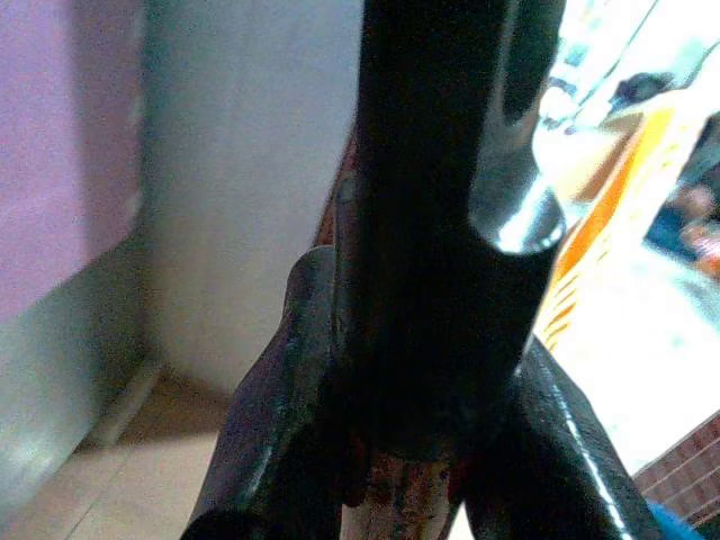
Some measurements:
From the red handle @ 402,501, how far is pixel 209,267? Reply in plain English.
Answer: About 78.6 cm, straight-line.
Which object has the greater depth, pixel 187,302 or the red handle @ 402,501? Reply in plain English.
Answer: That's pixel 187,302.
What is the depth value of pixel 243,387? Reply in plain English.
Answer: The depth is 6.4 cm.
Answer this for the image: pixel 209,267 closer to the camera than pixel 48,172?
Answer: no
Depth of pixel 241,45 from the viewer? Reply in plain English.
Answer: I'd estimate 60.6 cm.
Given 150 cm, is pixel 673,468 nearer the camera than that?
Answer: yes
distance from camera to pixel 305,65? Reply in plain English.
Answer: It's about 60.2 cm away.
